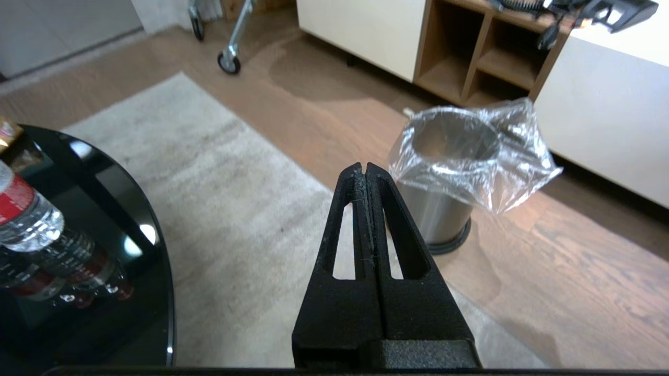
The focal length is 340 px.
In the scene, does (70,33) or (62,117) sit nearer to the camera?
(62,117)

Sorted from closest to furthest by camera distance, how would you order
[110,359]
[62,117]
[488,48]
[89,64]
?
1. [110,359]
2. [488,48]
3. [62,117]
4. [89,64]

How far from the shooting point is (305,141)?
1180mm

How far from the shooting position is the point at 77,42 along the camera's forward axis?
1.577m

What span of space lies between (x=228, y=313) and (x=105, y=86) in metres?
1.180

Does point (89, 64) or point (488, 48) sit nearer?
point (488, 48)

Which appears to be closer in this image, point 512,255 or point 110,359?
point 110,359

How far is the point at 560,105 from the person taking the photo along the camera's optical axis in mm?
854

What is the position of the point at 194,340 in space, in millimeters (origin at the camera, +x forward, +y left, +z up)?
(786, 320, -329)

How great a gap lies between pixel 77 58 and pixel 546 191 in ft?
6.541

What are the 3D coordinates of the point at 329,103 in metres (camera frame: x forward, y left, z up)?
(1.308, 0.016, 0.359)

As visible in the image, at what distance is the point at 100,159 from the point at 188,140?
69.7 cm

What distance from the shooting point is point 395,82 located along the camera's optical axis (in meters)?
1.371

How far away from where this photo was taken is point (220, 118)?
1.259m

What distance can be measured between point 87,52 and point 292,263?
1.529m

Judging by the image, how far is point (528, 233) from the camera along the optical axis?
3.026ft

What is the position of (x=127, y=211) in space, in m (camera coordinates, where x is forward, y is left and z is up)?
(0.460, 0.277, -0.019)

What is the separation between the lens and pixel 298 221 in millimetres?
967

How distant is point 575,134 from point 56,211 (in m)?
1.086

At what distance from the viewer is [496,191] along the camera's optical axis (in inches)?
24.23

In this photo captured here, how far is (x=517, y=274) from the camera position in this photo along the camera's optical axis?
850 mm

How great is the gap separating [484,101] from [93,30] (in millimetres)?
1751

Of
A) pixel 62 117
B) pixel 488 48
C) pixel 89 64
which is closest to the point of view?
pixel 488 48
